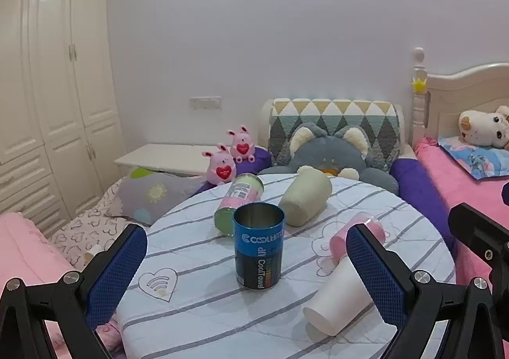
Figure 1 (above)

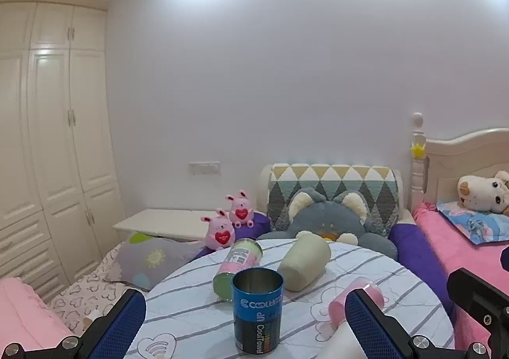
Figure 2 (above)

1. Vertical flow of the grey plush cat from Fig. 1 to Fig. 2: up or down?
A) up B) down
B)
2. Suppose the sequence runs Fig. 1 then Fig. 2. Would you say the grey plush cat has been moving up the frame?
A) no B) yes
A)
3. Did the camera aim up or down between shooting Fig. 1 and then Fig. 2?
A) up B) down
A)
